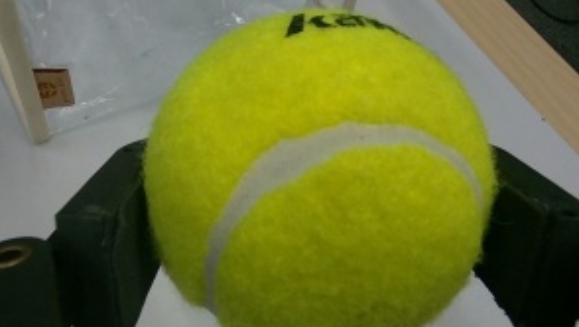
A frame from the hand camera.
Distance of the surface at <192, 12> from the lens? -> 32.9cm
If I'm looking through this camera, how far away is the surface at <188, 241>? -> 6.7cm
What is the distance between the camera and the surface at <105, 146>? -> 27.0cm
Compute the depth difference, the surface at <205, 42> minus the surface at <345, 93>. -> 25.9cm
